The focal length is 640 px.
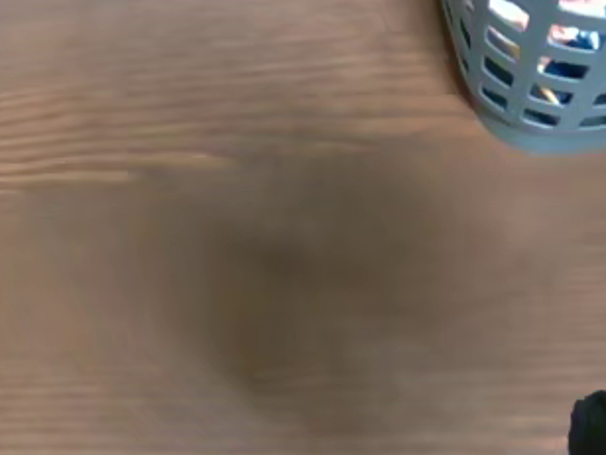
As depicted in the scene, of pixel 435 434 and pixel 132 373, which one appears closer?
pixel 435 434

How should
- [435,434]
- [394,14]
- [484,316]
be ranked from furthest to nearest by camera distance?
[394,14], [484,316], [435,434]

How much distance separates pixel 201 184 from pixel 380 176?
0.347 feet

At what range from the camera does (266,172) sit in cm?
37.9

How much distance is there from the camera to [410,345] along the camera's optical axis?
0.333 m

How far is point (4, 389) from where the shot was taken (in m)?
0.339

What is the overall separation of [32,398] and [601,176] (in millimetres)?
332

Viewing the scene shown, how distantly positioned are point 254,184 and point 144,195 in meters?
0.067

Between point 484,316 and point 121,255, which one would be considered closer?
point 484,316

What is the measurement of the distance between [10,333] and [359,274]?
0.649ft

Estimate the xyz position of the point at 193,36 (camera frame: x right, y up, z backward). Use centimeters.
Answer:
(-7.5, 13.0, -42.7)

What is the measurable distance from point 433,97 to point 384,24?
65 millimetres

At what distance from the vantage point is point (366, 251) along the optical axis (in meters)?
0.355

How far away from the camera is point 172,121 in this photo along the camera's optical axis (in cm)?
40.0

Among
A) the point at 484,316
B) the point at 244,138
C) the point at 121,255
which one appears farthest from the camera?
the point at 244,138

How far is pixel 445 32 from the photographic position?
40.9 cm

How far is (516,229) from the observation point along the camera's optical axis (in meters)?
0.353

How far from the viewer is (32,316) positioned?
1.164 feet

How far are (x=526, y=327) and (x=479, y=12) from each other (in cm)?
15.6

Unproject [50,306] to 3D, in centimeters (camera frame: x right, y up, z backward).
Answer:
(-14.4, -4.5, -35.7)

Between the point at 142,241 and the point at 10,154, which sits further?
the point at 10,154

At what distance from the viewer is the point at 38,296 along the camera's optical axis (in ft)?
1.179

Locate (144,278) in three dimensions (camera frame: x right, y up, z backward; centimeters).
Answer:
(-9.0, -2.9, -35.9)
